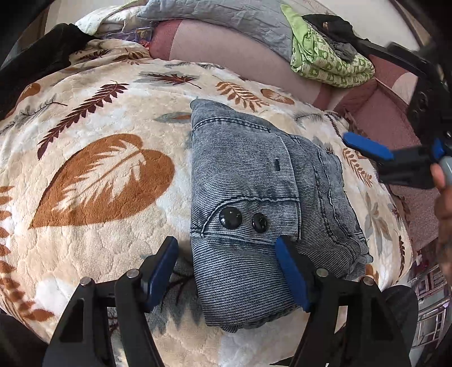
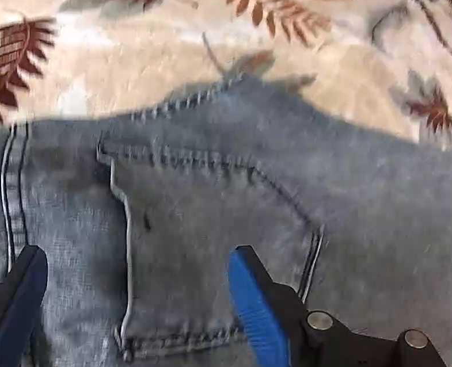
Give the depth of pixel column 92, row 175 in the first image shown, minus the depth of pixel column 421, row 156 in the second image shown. -15.9 centimetres.
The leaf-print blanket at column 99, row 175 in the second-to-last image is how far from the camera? 13.0 centimetres.
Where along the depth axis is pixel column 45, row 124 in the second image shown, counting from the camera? 17.7 centimetres.
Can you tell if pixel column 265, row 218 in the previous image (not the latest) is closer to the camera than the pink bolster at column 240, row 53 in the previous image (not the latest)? Yes.
